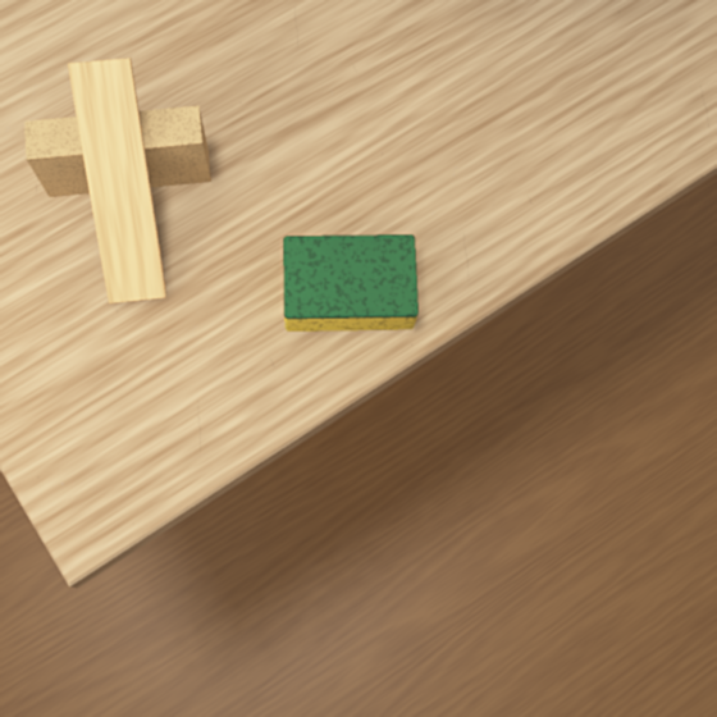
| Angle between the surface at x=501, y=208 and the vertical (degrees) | 90 |
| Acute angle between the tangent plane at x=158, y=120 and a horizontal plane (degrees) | 0 |
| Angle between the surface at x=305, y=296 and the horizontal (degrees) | 0 |
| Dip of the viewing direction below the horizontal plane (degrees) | 74 |
